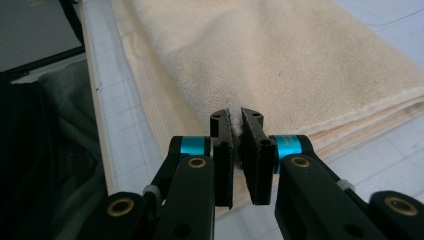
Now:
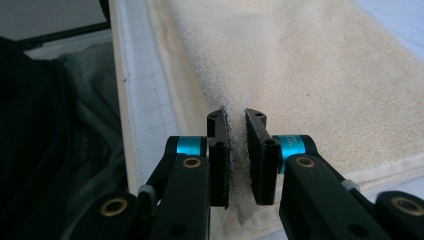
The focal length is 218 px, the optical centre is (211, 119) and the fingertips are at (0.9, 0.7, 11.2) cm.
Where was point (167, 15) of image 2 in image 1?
[133, 24]
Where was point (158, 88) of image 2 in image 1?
[128, 92]
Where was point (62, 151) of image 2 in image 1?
[46, 166]
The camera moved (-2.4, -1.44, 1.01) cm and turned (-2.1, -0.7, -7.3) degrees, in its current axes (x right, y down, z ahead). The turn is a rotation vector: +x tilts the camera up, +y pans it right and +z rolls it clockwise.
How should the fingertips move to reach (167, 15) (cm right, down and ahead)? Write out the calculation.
Match in image 1: (133, 24)
Lens distortion: small
Corrected for the turn = (133, 24) rotated by (2.1, 0.7, 7.3) degrees = (148, 6)
Disparity in x = 148 − 167 = -19 px
Pixels from centre = 148 − 211 = -63 px
Depth = (focal length × move right − pixels from centre × move ahead) ÷ disparity = (218 × (-2.4) − (-63) × 1.01) ÷ (-19) = (-523.2 − (-63.63)) ÷ (-19) = -459.57 ÷ (-19) = 24.2 cm
Right of the camera = (x − centre x) × depth ÷ focal length = (167 − 211) × 24.2 ÷ 218 = -4.9 cm
Down from the camera = (y − centre y) × depth ÷ focal length = (15 − 119) × 24.2 ÷ 218 = -11.5 cm
From the fingertips = (right, down, depth) − fingertips = (-4.9, -11.5, 24.2) − (0.9, 0.7, 11.2) = (-5.8, -12.2, 13.0) cm
Is that point where the fingertips would close? no
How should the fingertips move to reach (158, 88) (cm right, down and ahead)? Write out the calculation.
Match in image 1: (128, 92)
Lens distortion: small
Corrected for the turn = (128, 92) rotated by (2.1, 0.7, 7.3) degrees = (135, 74)
Disparity in x = 135 − 158 = -23 px
Pixels from centre = 135 − 211 = -76 px
Depth = (focal length × move right − pixels from centre × move ahead) ÷ disparity = (218 × (-2.4) − (-76) × 1.01) ÷ (-23) = (-523.2 − (-76.76)) ÷ (-23) = -446.44 ÷ (-23) = 19.4 cm
Right of the camera = (x − centre x) × depth ÷ focal length = (158 − 211) × 19.4 ÷ 218 = -4.7 cm
Down from the camera = (y − centre y) × depth ÷ focal length = (88 − 119) × 19.4 ÷ 218 = -2.8 cm
From the fingertips = (right, down, depth) − fingertips = (-4.7, -2.8, 19.4) − (0.9, 0.7, 11.2) = (-5.6, -3.5, 8.2) cm
Is that point where the fingertips would close? no
